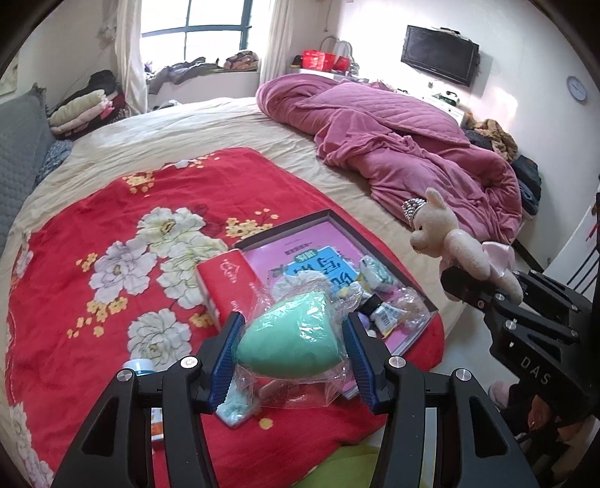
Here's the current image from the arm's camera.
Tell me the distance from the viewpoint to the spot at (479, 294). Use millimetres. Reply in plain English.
The estimated depth of the spot at (479, 294) from the camera is 106 millimetres.
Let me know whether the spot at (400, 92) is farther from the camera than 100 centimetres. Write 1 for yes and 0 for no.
1
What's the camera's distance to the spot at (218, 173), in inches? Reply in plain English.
Looking through the camera, the spot at (218, 173) is about 23.0 inches away.
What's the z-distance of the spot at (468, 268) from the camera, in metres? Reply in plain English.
Measured from the camera, the spot at (468, 268) is 0.110 metres away.
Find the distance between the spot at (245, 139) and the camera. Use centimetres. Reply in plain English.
Measured from the camera, the spot at (245, 139) is 80.8 centimetres away.
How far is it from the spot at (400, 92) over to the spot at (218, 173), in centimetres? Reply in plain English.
The vector from the spot at (400, 92) to the spot at (218, 173) has a length of 223.4 centimetres.
